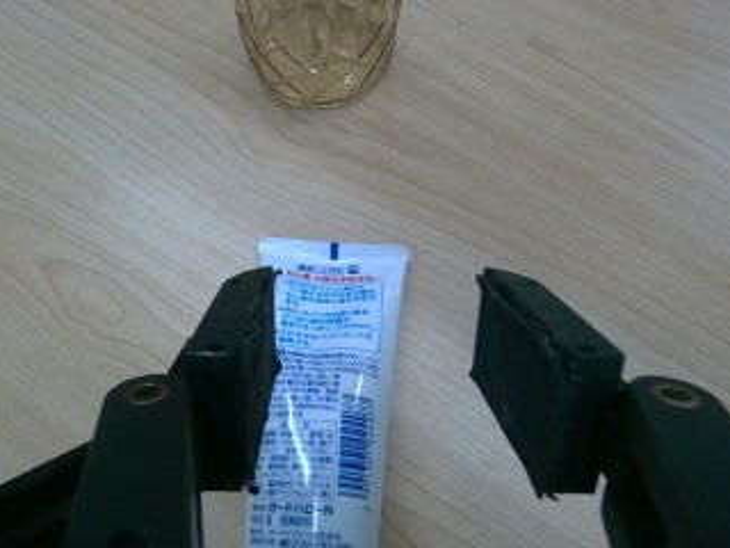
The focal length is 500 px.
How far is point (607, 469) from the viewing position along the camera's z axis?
0.236 ft

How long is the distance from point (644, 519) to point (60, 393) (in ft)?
0.646

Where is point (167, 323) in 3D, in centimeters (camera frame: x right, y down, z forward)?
(-8.0, 2.0, 19.7)

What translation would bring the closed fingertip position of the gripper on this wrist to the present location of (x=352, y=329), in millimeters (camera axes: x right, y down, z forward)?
(-7, 14, 68)

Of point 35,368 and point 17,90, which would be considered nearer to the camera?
point 35,368

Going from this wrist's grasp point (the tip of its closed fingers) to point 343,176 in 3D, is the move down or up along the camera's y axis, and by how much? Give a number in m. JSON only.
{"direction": "up", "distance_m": 0.050}

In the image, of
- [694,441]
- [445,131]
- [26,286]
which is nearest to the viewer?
[694,441]

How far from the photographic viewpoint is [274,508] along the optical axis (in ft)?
0.517

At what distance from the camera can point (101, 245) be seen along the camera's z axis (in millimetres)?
208

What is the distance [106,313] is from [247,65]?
139 mm

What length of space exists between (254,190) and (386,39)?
0.300ft

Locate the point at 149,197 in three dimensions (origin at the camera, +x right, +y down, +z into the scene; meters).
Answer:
(-0.097, -0.034, 0.217)

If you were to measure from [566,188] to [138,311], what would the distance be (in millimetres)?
193

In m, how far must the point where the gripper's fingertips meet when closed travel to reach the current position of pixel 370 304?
0.076

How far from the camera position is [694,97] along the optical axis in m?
0.247

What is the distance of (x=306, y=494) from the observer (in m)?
0.157

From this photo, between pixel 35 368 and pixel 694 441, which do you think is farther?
pixel 35 368

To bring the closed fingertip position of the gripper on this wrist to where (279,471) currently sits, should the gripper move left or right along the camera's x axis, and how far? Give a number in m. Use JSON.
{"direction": "left", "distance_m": 0.030}

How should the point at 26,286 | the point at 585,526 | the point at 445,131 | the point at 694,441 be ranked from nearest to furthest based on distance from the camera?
the point at 694,441 → the point at 585,526 → the point at 26,286 → the point at 445,131

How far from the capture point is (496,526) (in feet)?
0.581

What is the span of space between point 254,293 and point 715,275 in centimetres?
20.8

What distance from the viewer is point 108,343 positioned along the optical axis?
193 millimetres

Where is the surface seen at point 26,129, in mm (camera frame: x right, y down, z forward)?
(-163, -70, 228)

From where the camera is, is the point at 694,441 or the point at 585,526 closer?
the point at 694,441

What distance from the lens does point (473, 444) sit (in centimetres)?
18.6

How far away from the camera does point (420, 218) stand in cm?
21.9
